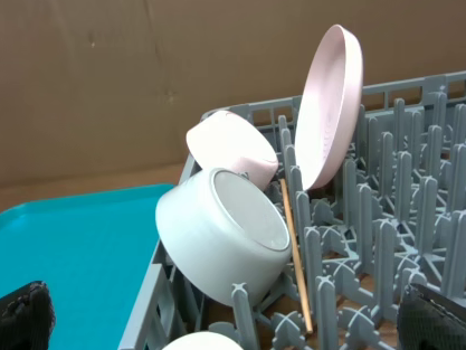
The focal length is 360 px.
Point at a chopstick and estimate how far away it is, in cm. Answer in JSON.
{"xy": [285, 192], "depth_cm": 43.4}
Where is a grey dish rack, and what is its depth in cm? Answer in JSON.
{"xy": [456, 147], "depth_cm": 35.5}
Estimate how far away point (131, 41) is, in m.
0.566
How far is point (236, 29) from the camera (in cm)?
54.7
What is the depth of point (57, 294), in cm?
38.7
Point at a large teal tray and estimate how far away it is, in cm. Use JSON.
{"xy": [76, 243], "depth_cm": 47.5}
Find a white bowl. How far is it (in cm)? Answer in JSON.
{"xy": [222, 230], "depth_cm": 24.4}
